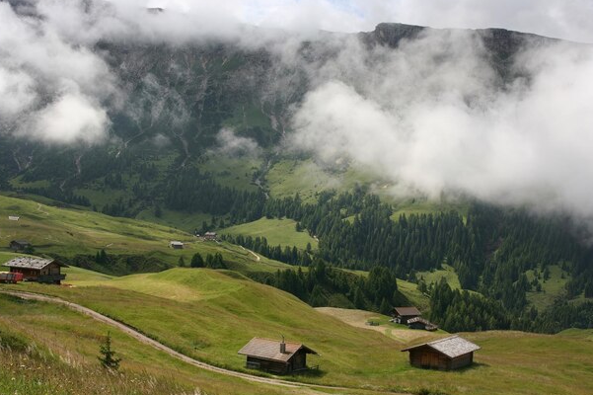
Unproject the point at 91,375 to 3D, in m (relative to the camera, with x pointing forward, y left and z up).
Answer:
(23.04, 8.47, -7.35)

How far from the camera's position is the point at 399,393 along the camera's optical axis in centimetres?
6793

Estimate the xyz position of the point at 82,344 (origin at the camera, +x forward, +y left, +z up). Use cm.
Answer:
(5866, 2250, -1539)

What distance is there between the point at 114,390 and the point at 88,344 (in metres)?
45.0

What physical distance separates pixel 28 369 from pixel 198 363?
2098 inches

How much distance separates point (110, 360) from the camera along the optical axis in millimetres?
37598

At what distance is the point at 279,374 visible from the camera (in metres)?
75.7

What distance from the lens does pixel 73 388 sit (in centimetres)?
1933

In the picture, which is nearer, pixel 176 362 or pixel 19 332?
pixel 19 332

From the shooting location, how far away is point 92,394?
18.9 metres

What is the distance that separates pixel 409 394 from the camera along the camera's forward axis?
67940mm

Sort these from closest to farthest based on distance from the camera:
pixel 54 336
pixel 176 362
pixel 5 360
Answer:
pixel 5 360 → pixel 54 336 → pixel 176 362

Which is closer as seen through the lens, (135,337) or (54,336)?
(54,336)

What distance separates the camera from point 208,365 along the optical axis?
238 feet

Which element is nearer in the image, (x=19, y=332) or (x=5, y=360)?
(x=5, y=360)

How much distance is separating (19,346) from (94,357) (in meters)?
19.1

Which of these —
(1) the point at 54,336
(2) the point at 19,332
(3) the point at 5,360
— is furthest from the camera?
(1) the point at 54,336

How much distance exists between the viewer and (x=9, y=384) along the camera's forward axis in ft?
59.5

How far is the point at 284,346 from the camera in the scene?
76.5 m

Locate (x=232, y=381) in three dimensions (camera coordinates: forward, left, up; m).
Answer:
(64.21, 7.37, -21.13)

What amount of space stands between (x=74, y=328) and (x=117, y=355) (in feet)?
51.5

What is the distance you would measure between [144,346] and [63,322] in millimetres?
10958

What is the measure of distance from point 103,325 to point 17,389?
64112 mm
